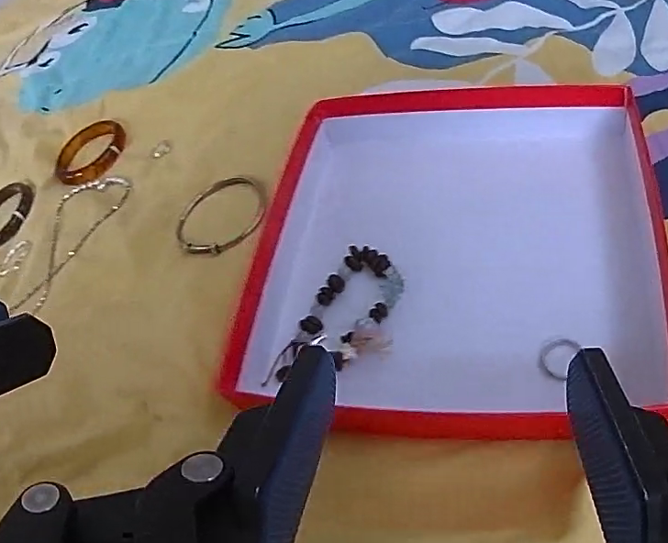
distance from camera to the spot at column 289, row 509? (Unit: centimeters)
around 8.2 centimeters
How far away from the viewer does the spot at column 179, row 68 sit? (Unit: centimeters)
around 54.3 centimeters
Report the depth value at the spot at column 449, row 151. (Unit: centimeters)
around 35.4 centimeters
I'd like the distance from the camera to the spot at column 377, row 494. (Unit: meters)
around 0.236 meters
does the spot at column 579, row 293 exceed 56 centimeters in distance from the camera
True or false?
false
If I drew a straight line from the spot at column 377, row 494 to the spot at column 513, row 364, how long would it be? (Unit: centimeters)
around 8.9 centimeters
